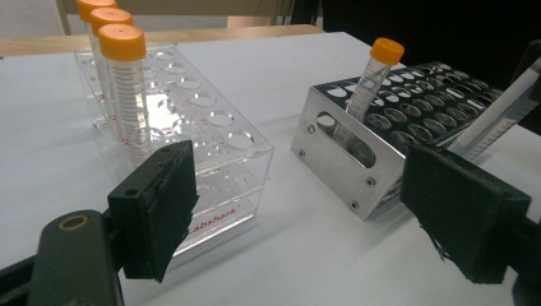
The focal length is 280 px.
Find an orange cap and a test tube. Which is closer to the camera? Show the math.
Orange cap: at (388, 50), depth: about 18.7 cm
Test tube: at (123, 46), depth: about 13.2 cm
Comparison: 13.2 < 18.7
Closer: test tube
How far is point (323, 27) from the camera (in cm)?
150.4
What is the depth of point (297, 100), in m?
0.363
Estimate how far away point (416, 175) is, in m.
0.091
